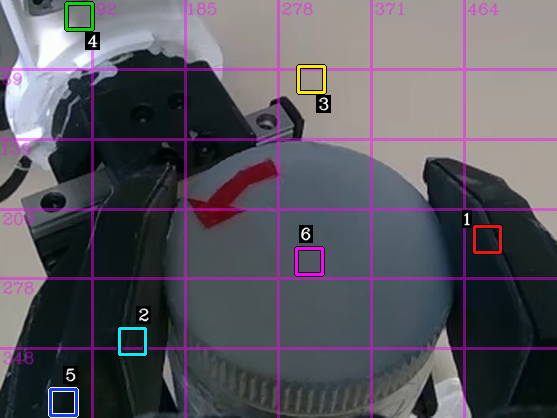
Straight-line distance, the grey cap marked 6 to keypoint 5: 5.3 centimetres.
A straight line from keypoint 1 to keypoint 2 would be 5.4 centimetres long.
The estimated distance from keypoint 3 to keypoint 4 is 30.1 centimetres.
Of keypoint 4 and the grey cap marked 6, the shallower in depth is the grey cap marked 6.
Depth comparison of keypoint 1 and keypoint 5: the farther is keypoint 1.
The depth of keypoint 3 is 46.3 centimetres.
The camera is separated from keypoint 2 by 8.4 centimetres.
